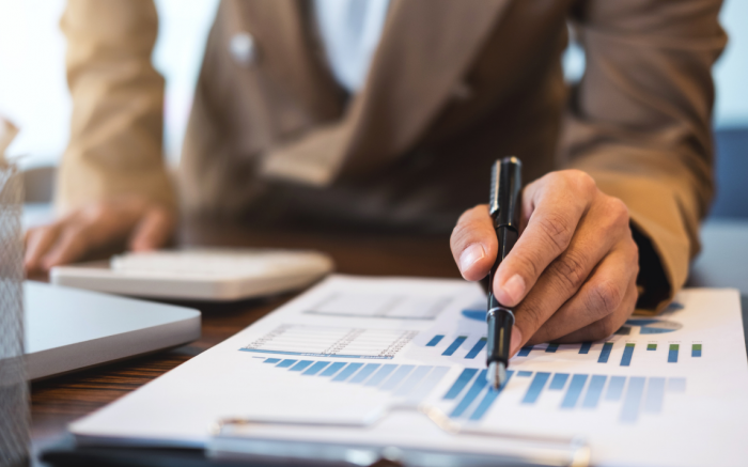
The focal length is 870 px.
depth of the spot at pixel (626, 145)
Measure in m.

Maybe 0.626 meters.

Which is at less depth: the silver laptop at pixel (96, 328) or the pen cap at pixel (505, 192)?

The silver laptop is in front.

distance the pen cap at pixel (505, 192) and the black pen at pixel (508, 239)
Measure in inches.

approx 1.6 inches

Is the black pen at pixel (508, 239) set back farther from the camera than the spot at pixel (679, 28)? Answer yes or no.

No

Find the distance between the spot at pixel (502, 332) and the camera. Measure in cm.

About 34.5 centimeters from the camera.

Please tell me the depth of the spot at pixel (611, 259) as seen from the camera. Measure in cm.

About 40.7 centimeters from the camera.

